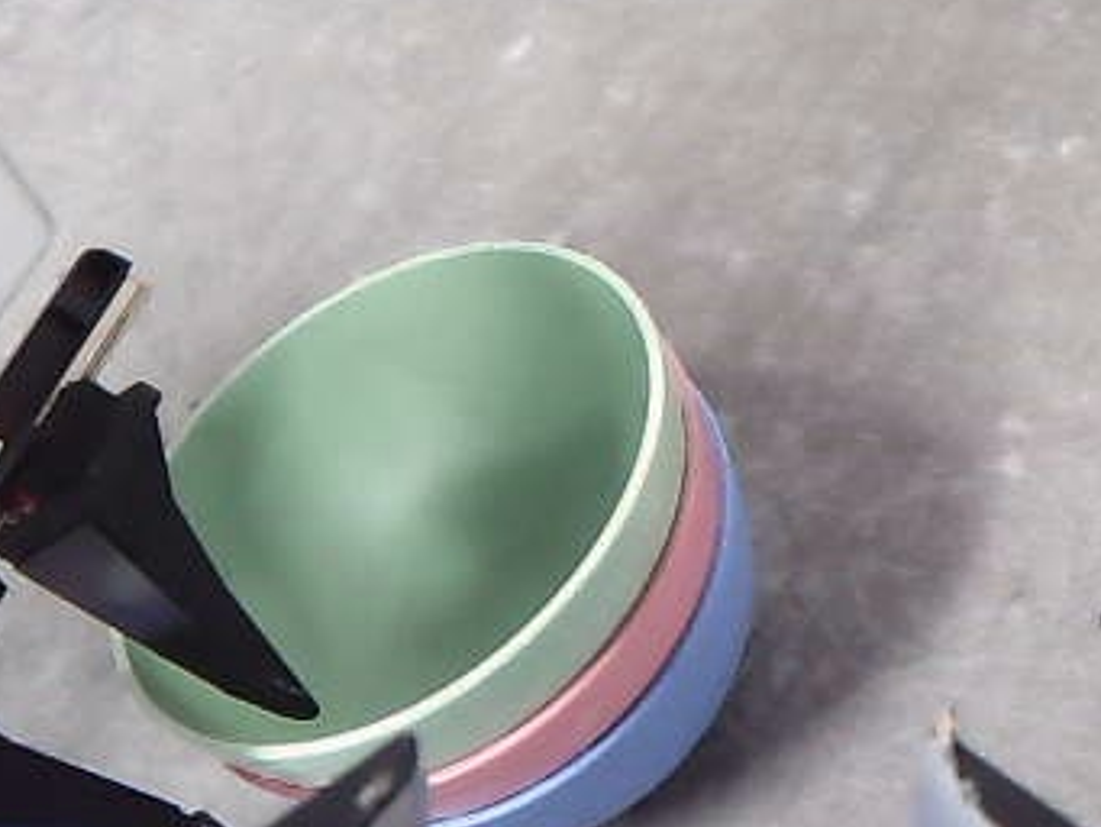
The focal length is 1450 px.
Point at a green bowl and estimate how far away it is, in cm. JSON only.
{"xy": [431, 479], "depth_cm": 42.4}
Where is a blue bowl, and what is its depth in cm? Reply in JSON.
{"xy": [631, 760], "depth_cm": 34.2}
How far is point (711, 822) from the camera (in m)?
0.387
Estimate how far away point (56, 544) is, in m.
0.279
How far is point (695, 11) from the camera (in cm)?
57.2
